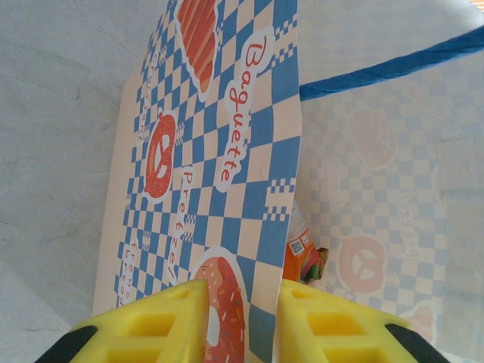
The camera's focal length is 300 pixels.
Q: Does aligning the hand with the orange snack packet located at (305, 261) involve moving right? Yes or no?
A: yes
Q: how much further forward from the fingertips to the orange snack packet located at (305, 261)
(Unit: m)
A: around 0.144m
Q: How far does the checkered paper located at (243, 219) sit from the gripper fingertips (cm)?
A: around 2.4cm
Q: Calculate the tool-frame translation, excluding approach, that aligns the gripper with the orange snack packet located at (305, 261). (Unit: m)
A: right by 0.061m and down by 0.111m
